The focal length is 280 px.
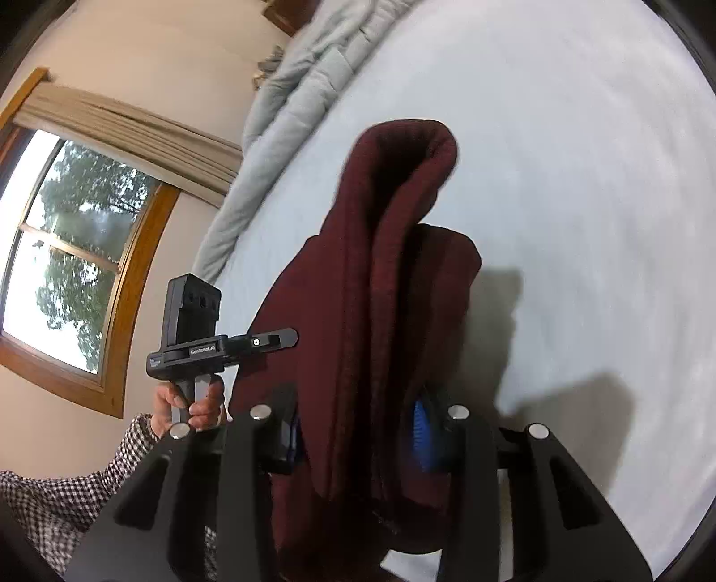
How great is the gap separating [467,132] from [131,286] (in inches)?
69.10

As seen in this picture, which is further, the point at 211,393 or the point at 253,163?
the point at 253,163

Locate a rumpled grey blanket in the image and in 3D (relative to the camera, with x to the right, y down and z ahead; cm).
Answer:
[304,80], at (-18.6, -74.8, 71.6)

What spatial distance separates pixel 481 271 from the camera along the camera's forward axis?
0.214 m

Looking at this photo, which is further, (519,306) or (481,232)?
(481,232)

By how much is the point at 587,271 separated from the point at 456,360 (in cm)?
12.5

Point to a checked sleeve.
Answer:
[67, 492]

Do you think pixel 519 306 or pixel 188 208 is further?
pixel 188 208

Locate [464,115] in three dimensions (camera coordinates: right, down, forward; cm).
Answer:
(14.0, -23.8, 28.2)

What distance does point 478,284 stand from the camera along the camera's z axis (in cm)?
21.2

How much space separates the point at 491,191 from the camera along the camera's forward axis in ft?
0.743

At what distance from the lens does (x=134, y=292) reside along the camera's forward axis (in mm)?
1218

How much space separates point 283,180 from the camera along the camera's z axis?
0.776 m

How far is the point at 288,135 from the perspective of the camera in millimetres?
740

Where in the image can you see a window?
[67, 250]

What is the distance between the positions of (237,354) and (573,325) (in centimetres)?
27.9

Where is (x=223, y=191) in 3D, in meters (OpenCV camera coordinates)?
(-0.767, -0.599, 1.347)

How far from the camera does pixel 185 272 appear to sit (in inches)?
54.05

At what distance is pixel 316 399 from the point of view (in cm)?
7.7

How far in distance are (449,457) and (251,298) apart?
0.613 metres
